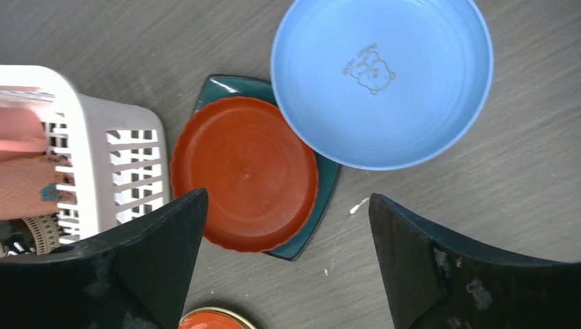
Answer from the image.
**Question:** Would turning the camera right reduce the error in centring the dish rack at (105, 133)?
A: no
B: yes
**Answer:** A

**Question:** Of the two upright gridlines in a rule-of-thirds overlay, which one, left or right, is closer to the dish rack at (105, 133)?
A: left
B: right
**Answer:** A

